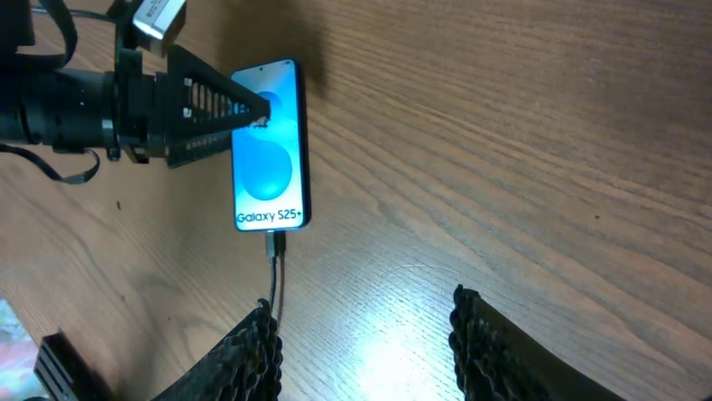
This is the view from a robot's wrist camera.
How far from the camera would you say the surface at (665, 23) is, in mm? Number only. 208
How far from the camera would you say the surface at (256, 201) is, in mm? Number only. 344
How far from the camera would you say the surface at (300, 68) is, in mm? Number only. 334
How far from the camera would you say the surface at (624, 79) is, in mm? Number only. 217
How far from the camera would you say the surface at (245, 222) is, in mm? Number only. 351
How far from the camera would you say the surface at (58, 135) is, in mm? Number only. 240
